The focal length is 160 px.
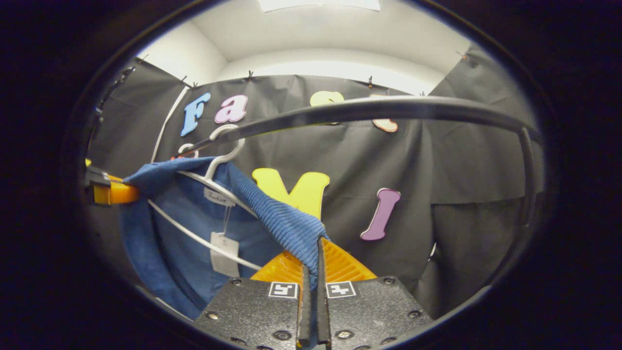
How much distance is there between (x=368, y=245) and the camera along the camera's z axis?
0.635 metres

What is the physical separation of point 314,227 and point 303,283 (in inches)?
2.74

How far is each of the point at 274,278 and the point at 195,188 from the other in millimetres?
162

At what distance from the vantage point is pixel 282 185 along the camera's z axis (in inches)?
26.61

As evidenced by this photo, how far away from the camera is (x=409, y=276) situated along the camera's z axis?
566mm

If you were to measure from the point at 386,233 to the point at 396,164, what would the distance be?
374 millimetres

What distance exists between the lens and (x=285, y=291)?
2.22 inches

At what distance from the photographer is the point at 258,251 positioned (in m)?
0.148

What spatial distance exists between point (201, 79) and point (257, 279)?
1788 millimetres

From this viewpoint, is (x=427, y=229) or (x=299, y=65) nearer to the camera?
(x=427, y=229)

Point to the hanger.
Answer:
(214, 165)

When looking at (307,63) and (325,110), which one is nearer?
(325,110)

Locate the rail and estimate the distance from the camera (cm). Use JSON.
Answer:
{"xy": [379, 109], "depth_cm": 8.2}

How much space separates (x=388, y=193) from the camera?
2.147 feet

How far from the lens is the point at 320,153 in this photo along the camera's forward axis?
70.3 cm

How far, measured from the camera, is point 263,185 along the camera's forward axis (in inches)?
26.54

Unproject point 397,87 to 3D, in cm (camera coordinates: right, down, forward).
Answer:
(61.0, -73.6, 81.6)

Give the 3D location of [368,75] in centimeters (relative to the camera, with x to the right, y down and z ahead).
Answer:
(44.1, -92.3, 91.8)

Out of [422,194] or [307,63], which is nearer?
[422,194]
